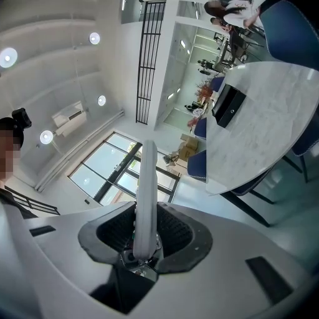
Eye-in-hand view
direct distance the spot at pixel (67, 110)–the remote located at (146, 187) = 15.1 ft
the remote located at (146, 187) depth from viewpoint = 0.3 ft
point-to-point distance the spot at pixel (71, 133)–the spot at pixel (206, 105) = 17.7 ft
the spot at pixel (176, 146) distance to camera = 15.2 ft
